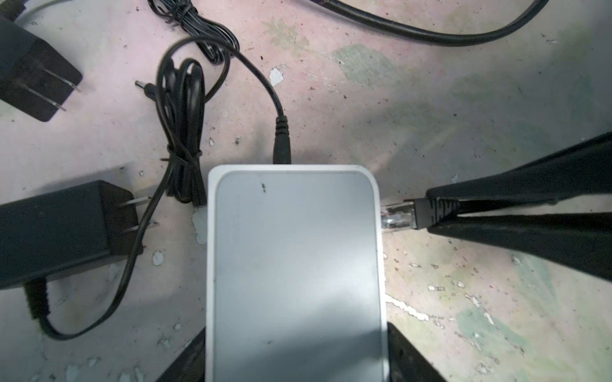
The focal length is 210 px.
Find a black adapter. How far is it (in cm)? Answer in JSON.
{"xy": [67, 231], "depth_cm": 9.6}
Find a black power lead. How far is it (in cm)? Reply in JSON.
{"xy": [179, 125], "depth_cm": 10.0}
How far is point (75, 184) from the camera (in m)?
0.12
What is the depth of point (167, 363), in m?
0.11
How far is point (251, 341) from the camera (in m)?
0.08
